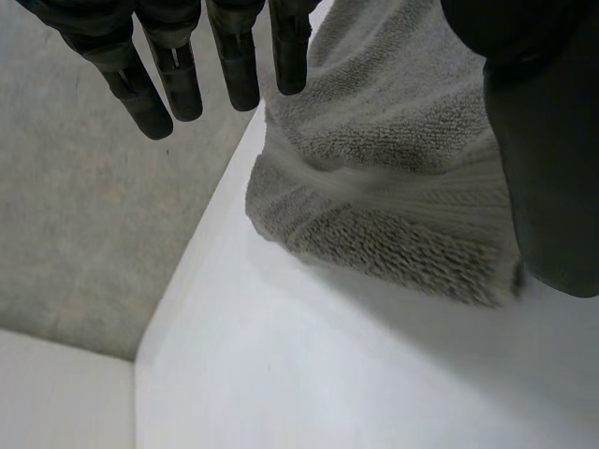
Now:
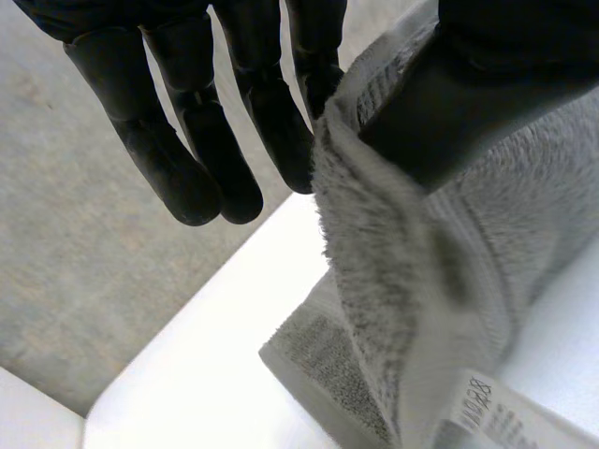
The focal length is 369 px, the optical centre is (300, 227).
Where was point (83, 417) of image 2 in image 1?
[132, 361]
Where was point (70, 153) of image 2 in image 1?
[12, 124]
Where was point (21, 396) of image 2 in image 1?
[69, 358]
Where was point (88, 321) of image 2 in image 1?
[103, 280]
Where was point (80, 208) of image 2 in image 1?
[47, 177]
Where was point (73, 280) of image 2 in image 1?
[73, 247]
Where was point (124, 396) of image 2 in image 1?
[156, 337]
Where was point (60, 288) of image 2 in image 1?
[64, 258]
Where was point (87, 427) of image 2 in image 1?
[136, 370]
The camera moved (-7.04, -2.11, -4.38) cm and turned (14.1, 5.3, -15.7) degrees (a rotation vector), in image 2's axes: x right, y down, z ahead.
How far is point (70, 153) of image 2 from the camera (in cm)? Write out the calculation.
In image 1: (12, 124)
Lens distortion: small
With the camera's turn undone = (12, 124) rotated by (-14.1, -5.3, 15.7) degrees = (2, 134)
Shift in x = 2 - 70 = -68 px
Pixels from centre = 2 - 300 = -298 px
Depth = (focal length * move right - pixels from centre * move ahead) / shift = (369 * (-7.04) - (-298) * (-4.38)) / (-68) = (-2597.76 - 1305.24) / (-68) = -3903 / (-68) = 57.4 cm
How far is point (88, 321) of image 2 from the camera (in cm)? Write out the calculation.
In image 1: (103, 280)
Lens distortion: small
With the camera's turn undone = (103, 280) rotated by (-14.1, -5.3, 15.7) degrees = (24, 314)
Shift in x = 24 - 88 = -64 px
Pixels from centre = 24 - 300 = -276 px
Depth = (focal length * move right - pixels from centre * move ahead) / shift = (369 * (-7.04) - (-276) * (-4.38)) / (-64) = (-2597.76 - 1208.88) / (-64) = -3806.64 / (-64) = 59.5 cm
